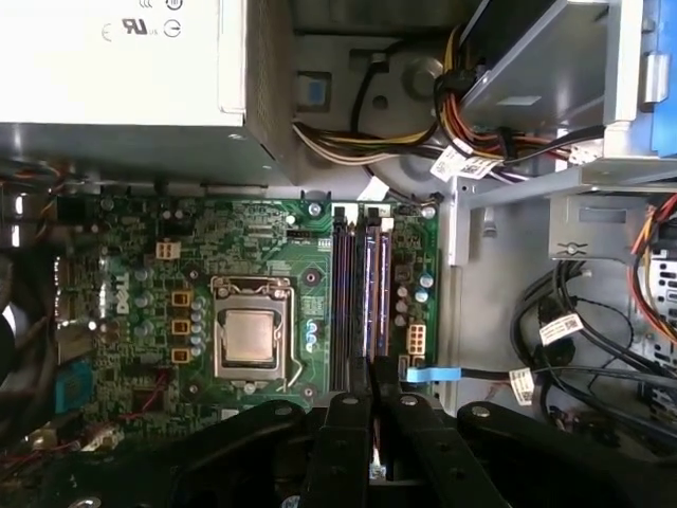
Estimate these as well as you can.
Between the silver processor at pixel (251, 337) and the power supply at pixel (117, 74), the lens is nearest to the power supply.
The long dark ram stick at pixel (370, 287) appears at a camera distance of 25.3 cm.
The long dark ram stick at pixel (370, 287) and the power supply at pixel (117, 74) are 17.2 cm apart.
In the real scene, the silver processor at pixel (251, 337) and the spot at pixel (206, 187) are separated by 10.0 cm, point to point.
